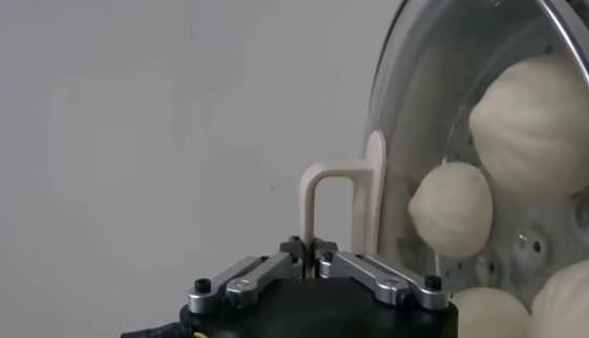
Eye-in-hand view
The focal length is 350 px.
Input: What distance separates point (115, 36) from the camera, in cm? Round it.
Output: 51 centimetres
Input: Point (128, 61) is how far from the camera, in cm? Round it.
Output: 52 centimetres
Input: i need the depth for point (0, 53)
In cm, please. Round it.
Output: 52 centimetres
